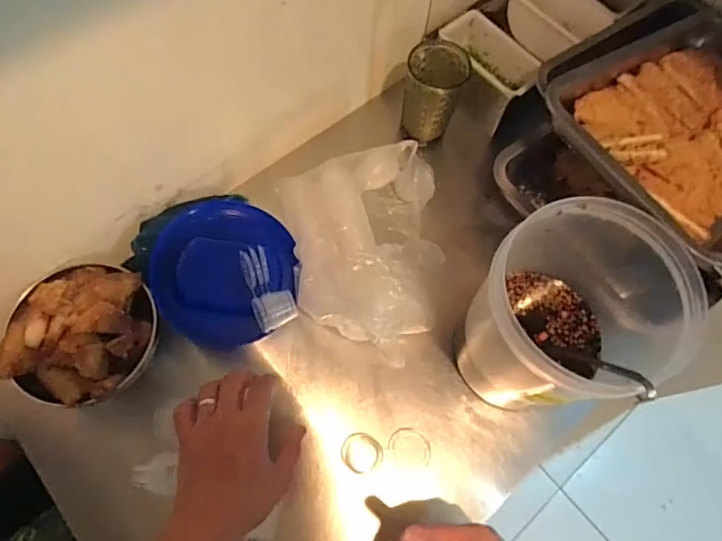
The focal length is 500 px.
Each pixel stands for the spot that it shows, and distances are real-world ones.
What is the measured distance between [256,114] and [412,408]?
0.388 meters

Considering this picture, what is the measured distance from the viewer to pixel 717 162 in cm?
54.9

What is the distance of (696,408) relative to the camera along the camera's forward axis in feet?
4.748

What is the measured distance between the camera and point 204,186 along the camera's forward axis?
0.605 m

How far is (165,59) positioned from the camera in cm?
48.7

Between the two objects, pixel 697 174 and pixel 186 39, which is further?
pixel 697 174

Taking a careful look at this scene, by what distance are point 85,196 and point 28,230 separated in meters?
0.064

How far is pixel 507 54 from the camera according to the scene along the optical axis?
0.695 m

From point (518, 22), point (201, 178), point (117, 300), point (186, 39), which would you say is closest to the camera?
point (186, 39)

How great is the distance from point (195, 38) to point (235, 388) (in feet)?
1.111

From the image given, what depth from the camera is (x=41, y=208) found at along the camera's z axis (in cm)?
49.7

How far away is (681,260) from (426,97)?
0.344 metres

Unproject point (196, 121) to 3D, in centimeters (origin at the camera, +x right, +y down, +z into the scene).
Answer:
(-17.7, -16.1, 53.9)

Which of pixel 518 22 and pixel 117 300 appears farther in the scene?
pixel 518 22

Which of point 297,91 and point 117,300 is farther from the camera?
point 297,91

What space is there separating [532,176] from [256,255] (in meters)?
0.391

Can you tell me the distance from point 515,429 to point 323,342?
0.242m

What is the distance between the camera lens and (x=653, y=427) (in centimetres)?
147.8

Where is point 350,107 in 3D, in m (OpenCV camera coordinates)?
(-0.014, -0.224, 0.688)

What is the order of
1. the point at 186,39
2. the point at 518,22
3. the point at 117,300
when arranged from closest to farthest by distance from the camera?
the point at 186,39
the point at 117,300
the point at 518,22

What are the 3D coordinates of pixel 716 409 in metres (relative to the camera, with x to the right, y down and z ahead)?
(1.016, 0.396, 1.433)

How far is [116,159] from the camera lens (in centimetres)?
50.8

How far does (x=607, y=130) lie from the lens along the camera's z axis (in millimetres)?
541
